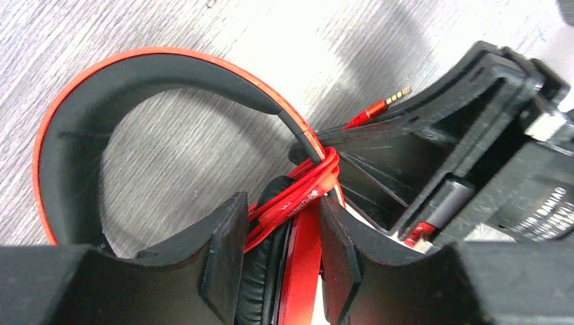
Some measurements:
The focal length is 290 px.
- So how far away from us is pixel (131, 281) in this picture (cm)?
- 4.3 cm.
- Which sits closer to the camera, pixel (129, 43) or pixel (116, 298), in this frame?
- Pixel (116, 298).
- Let me check the distance from pixel (131, 281) to pixel (141, 54). In cm, please.
- 12.6 cm.
- Please give distance of pixel (129, 43) from pixel (522, 155). In cm, please.
- 20.4 cm.
- depth from camera for pixel (183, 147)
In cm, please.
- 18.9 cm.
- Please estimate how far pixel (183, 147) lies from pixel (116, 298). In cm, please.
- 15.8 cm.
- Check which of pixel (522, 155) and pixel (154, 143) is farther from the camera.
- Pixel (154, 143).
